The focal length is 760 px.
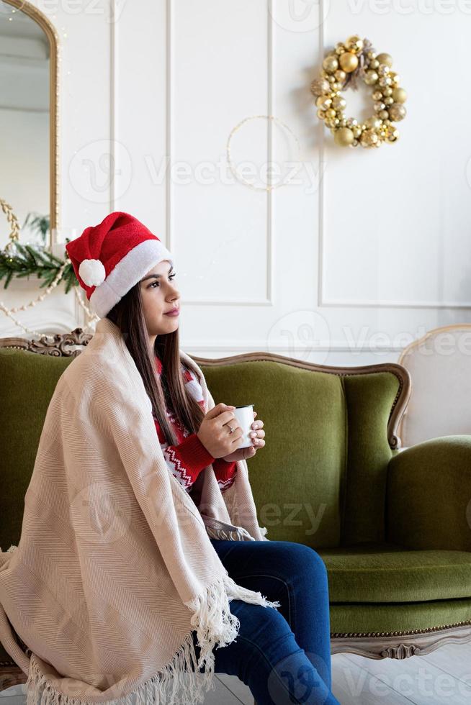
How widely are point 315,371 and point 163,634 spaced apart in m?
1.09

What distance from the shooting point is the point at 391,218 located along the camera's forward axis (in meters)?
3.23

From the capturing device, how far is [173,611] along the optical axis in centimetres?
132

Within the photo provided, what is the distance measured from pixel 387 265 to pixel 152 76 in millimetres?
1221

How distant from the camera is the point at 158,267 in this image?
1.56 metres

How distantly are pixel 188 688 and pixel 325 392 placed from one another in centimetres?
103

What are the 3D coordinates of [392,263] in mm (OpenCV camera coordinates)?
(666, -376, 3234)

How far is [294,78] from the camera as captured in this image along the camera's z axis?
307 cm

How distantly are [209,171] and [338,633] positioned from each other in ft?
6.17

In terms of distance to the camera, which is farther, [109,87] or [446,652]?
[109,87]

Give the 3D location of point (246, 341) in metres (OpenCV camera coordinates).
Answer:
(0.04, -0.04, 3.00)

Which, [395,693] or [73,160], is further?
[73,160]

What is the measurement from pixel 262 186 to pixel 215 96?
1.28 ft

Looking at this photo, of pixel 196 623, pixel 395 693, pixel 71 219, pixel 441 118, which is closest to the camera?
pixel 196 623

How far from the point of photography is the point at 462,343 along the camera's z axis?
9.76ft

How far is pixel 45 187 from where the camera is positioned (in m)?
2.73

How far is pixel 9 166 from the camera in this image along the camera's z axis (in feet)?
8.82

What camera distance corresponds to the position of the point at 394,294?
3.24 metres

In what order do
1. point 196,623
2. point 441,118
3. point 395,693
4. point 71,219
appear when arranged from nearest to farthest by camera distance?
point 196,623, point 395,693, point 71,219, point 441,118

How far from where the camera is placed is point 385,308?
10.6ft

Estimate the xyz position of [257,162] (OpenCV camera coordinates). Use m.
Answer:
(0.09, -0.75, 3.02)

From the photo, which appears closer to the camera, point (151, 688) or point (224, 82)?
point (151, 688)

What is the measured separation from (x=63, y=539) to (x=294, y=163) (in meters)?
2.07
